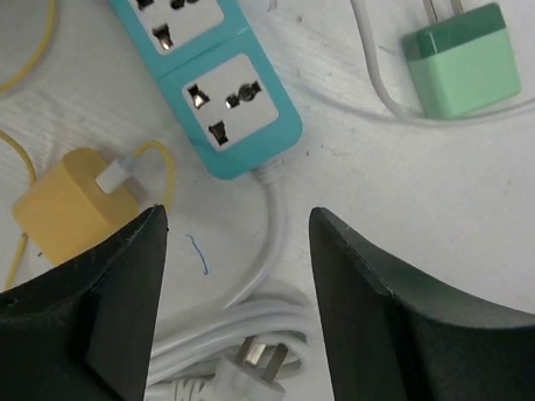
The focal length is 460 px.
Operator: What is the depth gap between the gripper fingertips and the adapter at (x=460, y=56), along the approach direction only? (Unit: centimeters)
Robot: 8.8 centimeters
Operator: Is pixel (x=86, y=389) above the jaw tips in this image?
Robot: No
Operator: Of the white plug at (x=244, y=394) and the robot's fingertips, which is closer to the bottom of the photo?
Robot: The white plug at (x=244, y=394)
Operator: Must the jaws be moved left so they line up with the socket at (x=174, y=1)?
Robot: Yes
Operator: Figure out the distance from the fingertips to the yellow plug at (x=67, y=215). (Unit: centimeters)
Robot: 9.7 centimeters
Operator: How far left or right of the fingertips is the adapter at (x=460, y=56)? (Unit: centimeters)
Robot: 10.1 centimeters right
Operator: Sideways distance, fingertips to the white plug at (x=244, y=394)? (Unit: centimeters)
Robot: 0.3 centimeters right
